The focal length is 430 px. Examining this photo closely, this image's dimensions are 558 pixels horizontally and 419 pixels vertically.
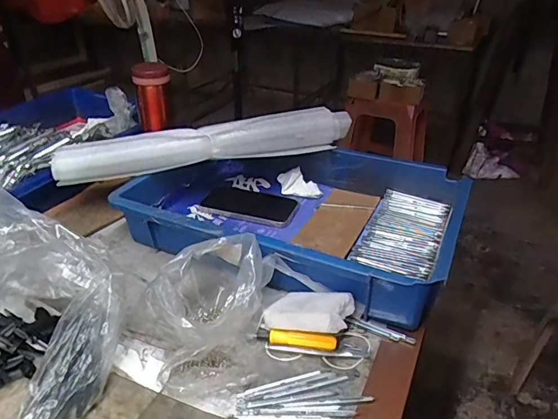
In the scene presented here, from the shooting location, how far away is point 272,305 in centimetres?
46.7

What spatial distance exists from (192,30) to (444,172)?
1.583 meters

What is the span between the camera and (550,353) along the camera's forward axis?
105.6 cm

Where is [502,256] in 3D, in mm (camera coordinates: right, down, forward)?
(772, 161, 1504)

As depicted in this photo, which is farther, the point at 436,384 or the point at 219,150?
the point at 436,384

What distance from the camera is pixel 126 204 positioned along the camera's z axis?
0.556 m

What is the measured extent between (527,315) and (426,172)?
84.1 centimetres

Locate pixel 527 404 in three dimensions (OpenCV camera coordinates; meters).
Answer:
(0.597, 0.469, 1.045)

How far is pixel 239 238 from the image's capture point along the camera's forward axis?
0.481m

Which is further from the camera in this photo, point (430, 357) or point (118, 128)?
point (430, 357)

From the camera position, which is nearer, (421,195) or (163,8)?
(421,195)

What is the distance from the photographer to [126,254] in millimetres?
585

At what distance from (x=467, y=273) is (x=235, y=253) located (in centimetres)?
122.2

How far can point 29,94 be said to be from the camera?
7.636 feet

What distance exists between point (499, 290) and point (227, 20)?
138.4cm

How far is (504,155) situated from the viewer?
1.840m

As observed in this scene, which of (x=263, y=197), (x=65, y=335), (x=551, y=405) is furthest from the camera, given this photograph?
(x=551, y=405)

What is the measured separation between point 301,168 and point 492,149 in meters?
1.445

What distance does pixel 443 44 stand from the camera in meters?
1.431

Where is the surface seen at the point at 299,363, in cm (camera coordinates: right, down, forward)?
(2.1, 15.6, 44.1)

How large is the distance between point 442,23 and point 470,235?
0.767 m

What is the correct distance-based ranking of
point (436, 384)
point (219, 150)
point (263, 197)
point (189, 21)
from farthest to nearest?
point (189, 21) > point (436, 384) > point (263, 197) > point (219, 150)

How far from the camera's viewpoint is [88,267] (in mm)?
421
